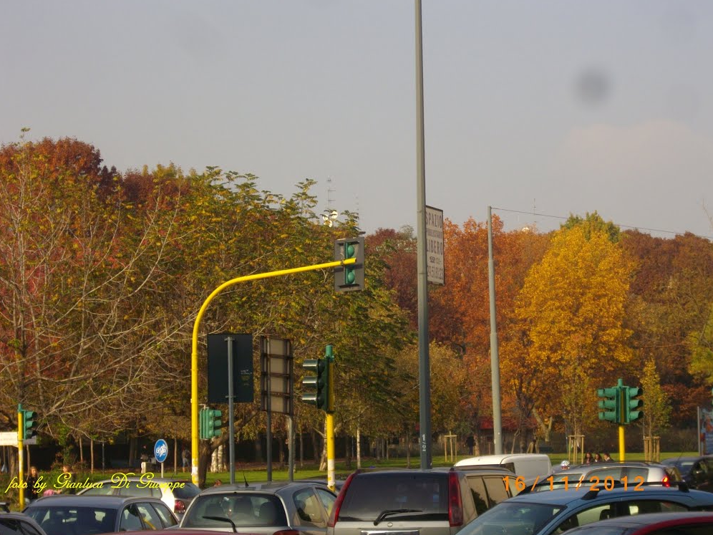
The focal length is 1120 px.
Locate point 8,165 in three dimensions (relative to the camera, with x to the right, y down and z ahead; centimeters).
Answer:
(-1916, -563, 6131)

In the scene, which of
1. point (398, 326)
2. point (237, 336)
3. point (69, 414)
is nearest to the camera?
point (237, 336)

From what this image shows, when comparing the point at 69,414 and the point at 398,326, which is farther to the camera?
the point at 398,326

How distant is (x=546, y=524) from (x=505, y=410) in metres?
65.2

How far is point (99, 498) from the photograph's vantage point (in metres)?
14.3

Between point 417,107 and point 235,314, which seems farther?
point 235,314

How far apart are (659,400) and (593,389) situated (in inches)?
279

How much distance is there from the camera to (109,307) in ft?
117

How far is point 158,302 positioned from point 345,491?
91.4 ft

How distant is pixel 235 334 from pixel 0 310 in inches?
610

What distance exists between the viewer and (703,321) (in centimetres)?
6413

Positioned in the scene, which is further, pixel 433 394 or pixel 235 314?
pixel 433 394

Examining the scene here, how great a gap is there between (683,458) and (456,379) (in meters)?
39.0

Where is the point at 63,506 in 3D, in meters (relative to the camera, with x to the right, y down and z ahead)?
(-3.68, 3.00, 13.99)

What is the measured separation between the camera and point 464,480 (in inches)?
491

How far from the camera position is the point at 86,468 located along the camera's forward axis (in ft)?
190

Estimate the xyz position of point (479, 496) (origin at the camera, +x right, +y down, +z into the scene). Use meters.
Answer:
(1.58, 2.92, 14.25)

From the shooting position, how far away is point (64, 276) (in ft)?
114

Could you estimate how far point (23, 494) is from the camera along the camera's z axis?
31535 mm

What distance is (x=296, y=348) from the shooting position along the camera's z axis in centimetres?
4009

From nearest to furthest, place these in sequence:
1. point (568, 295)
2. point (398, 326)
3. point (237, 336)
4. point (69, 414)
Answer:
point (237, 336)
point (69, 414)
point (398, 326)
point (568, 295)

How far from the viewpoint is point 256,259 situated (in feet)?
130

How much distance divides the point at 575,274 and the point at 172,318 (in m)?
30.0
